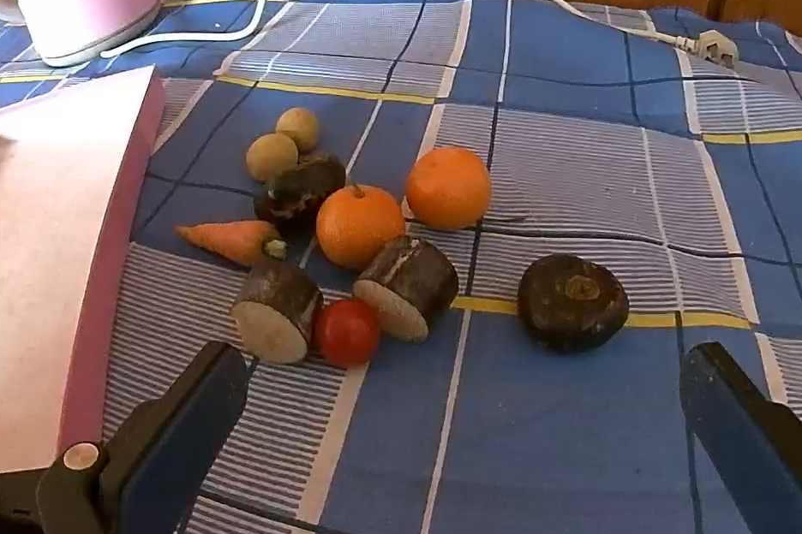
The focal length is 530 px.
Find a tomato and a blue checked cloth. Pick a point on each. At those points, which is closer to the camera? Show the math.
Tomato: pixel (347, 326), depth ~ 18.6 cm
Blue checked cloth: pixel (471, 516), depth ~ 14.9 cm
Compare the depths: 14.9 < 18.6
Answer: blue checked cloth
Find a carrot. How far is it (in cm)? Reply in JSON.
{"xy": [242, 241], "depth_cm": 22.1}
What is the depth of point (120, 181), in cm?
22.5
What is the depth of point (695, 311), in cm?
21.9
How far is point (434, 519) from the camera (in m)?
0.15
